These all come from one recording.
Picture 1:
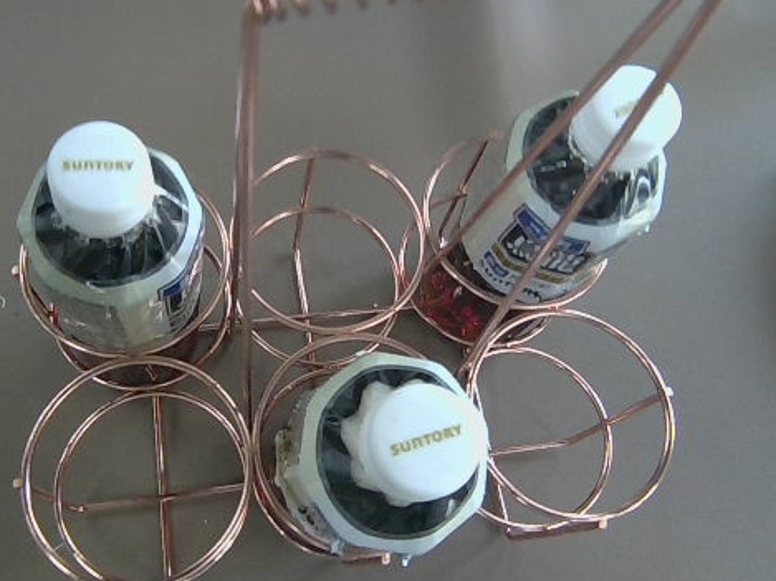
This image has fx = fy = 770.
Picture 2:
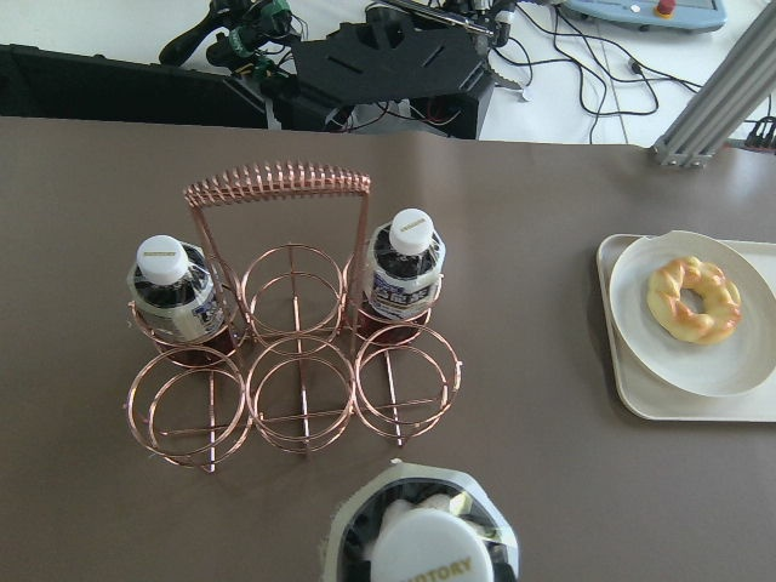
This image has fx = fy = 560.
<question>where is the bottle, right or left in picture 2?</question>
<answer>Left.</answer>
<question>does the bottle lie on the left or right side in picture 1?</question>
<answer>Left.</answer>
